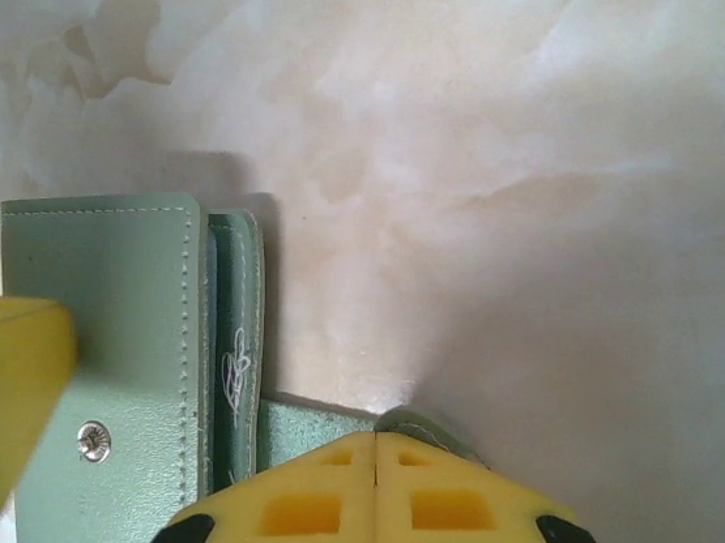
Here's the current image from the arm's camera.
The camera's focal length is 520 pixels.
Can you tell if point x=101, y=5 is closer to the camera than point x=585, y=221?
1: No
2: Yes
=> 1
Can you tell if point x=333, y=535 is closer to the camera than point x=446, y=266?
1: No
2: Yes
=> 2
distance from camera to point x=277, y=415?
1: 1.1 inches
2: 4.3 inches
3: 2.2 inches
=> 2
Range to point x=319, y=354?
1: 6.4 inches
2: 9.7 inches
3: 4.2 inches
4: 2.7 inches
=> 3
